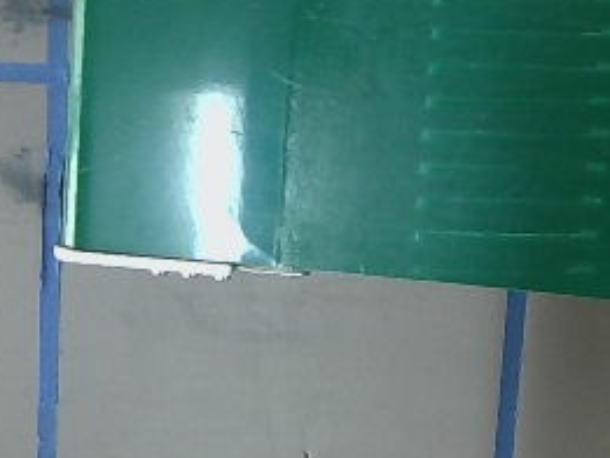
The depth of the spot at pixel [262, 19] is 18 inches.
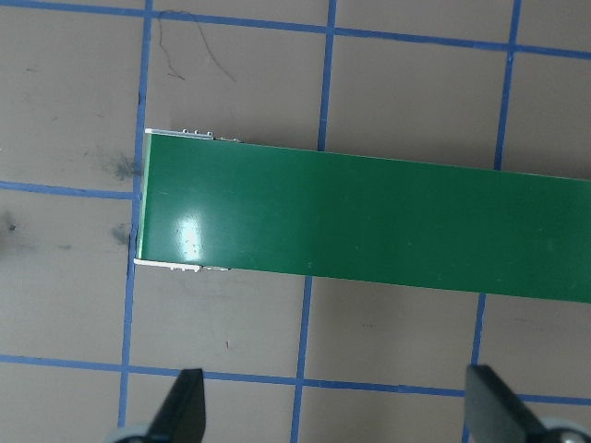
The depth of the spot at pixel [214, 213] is 20 inches.
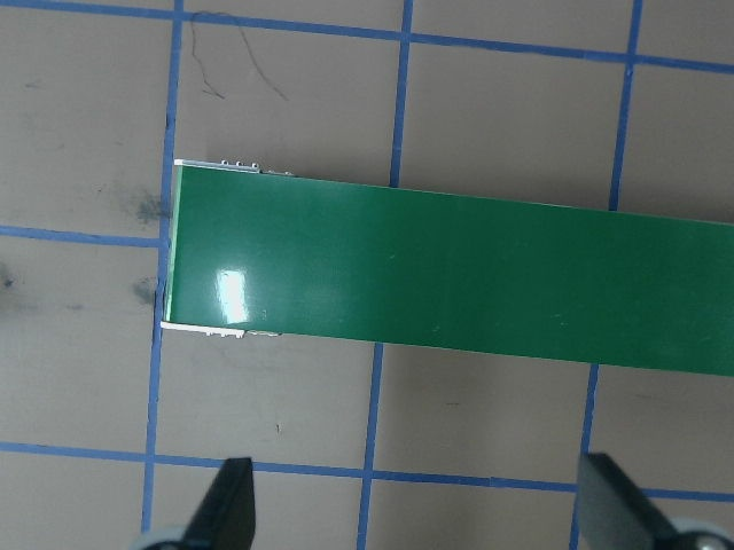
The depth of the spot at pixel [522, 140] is 23 inches.
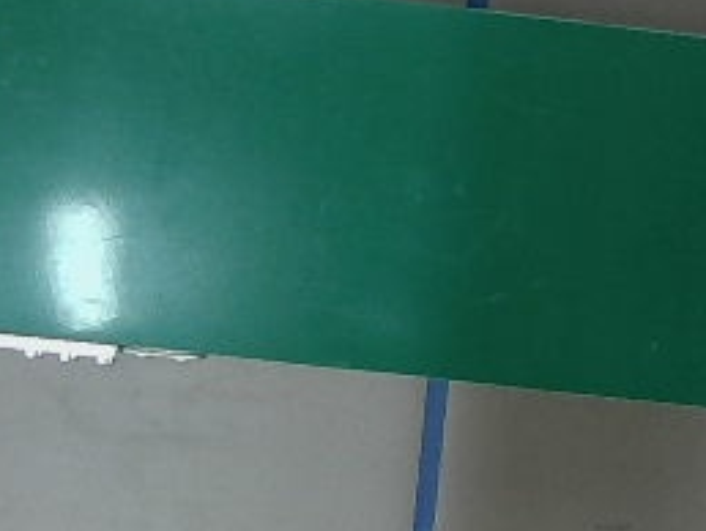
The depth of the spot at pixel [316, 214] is 20 inches.
